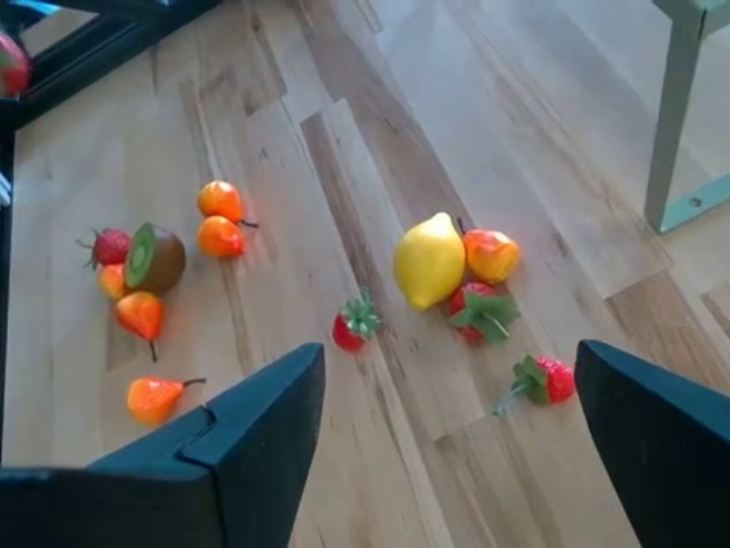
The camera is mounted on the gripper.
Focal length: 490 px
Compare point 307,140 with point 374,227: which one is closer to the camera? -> point 374,227
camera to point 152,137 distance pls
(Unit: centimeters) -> about 48.9 cm
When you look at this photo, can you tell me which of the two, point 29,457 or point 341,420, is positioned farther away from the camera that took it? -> point 29,457
